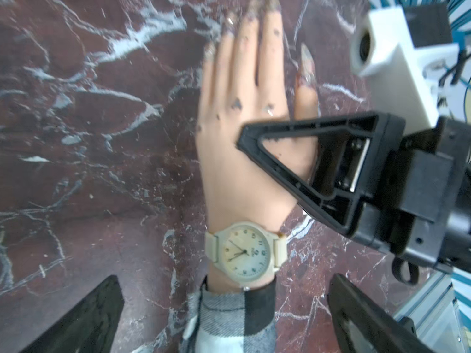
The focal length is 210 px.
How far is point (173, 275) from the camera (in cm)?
20.3
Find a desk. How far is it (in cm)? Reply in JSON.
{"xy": [53, 138], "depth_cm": 17.4}
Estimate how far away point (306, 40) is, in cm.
36.4
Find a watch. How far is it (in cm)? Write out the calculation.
Pixel: (244, 253)
Opposite edges: (213, 264), (287, 243)
Span in pixels = √((287 - 213)² + (264 - 243)²) = 77 px
Actual span ≈ 5.0 cm
Distance = focal length × actual span / span in pixels = 210 × 5.0 / 77 = 13.6 cm
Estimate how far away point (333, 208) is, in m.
0.119
